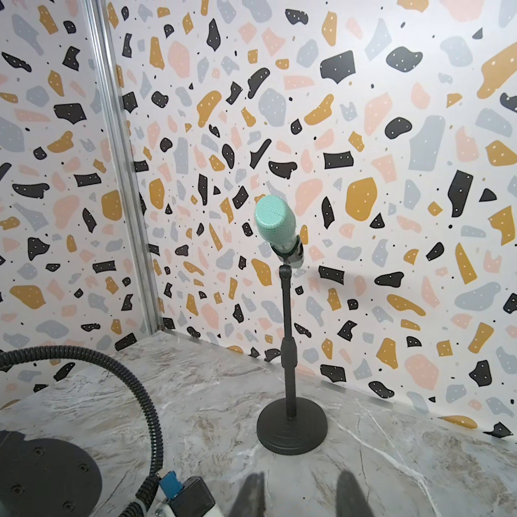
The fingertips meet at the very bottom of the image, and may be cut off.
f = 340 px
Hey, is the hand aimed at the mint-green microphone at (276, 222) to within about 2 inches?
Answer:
yes
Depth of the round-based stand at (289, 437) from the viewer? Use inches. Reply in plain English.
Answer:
20.1 inches.
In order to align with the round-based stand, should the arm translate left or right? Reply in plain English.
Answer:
For the round-based stand, it's left.
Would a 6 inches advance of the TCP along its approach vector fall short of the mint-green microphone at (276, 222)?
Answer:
yes
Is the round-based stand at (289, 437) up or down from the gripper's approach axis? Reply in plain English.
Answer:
Go down.
